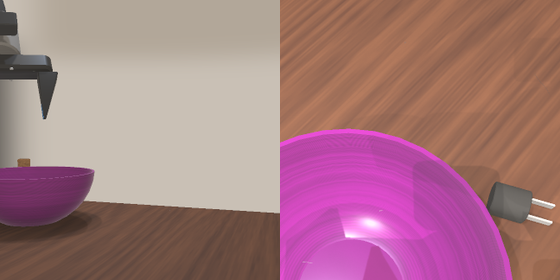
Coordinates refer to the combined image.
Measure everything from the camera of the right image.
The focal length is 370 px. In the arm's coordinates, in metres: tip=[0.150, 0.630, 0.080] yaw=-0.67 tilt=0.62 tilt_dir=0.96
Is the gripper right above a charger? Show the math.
Charger: at (514, 203)
Spot straight below the gripper: (405, 275)
Offset right in the image ≈ 0.074 m
Offset up in the image ≈ 0.046 m
Image right, in the arm's axes = (cos(yaw), sin(yaw)) = (cos(-0.67), sin(-0.67)) = (0.784, -0.621)
Image up, in the arm's axes = (-sin(yaw), cos(yaw)) = (0.621, 0.784)
Move = offset right · image right + offset up · image up = 0.074 · (0.784, -0.621) + 0.046 · (0.621, 0.784) = (0.087, -0.010) m
New position = tip + move = (0.150, 0.630) + (0.087, -0.010) = (0.237, 0.620) m
Distance to move = √(0.087² + (-0.010)²) = 0.088 m
Lined up (within 0.02 m)? 0.088 ≥ 0.02, so no
